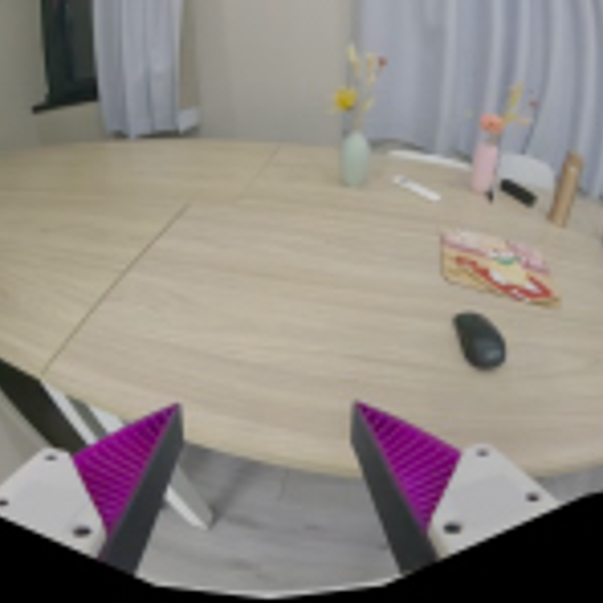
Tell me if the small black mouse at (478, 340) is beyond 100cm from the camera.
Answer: no
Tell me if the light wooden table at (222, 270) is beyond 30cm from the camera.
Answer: yes
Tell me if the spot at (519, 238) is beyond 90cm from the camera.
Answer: no
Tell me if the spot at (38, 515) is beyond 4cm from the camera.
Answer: yes
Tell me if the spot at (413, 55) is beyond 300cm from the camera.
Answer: no
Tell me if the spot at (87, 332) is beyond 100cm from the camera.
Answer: no
